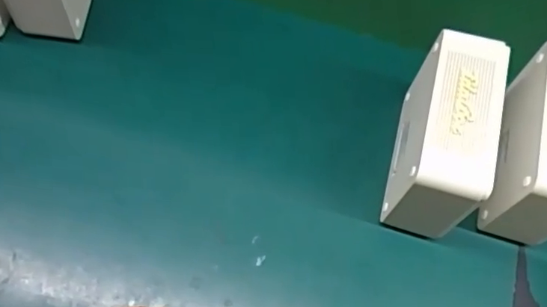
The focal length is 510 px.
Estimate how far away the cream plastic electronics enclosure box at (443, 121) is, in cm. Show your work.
Endpoints: (471, 34), (430, 239)
Physical size ≈ 17.3 cm
Apparent size = sqrt((471 - 430)^2 + (239 - 34)^2) = 209 px
Distance from the camera = focal length * physical size / apparent size = 510 * 17.3 / 209 = 42.2 cm
